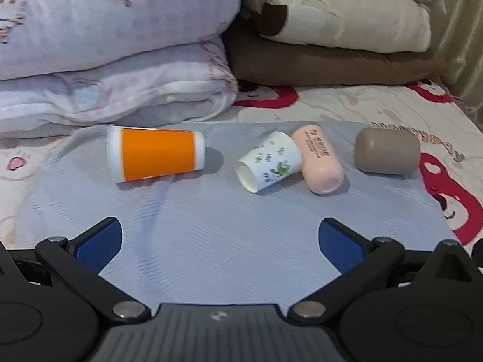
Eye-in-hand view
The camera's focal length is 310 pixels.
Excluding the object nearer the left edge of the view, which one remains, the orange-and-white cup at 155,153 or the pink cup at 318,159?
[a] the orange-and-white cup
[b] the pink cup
[b] the pink cup
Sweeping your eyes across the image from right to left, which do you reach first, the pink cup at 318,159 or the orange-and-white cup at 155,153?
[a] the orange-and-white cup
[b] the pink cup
[b] the pink cup
